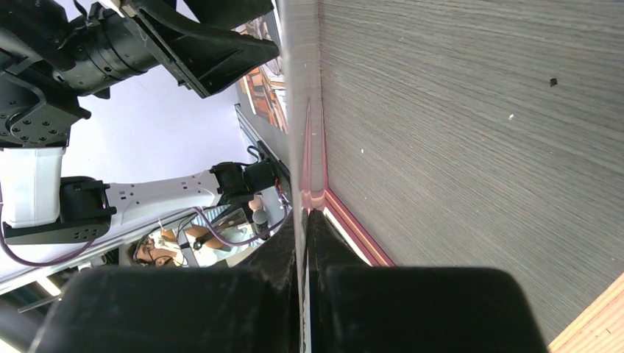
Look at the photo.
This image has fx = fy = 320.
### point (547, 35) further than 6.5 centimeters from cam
yes

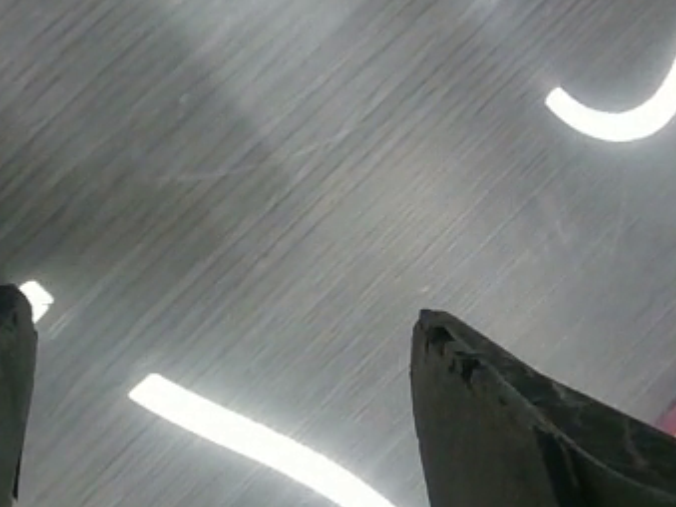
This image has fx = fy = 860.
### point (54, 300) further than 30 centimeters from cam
no

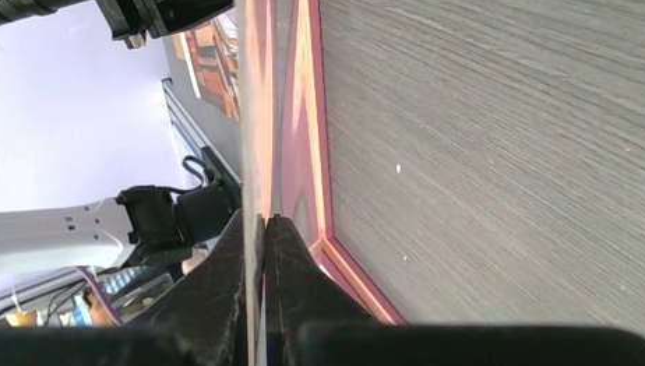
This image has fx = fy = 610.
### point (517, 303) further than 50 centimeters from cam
no

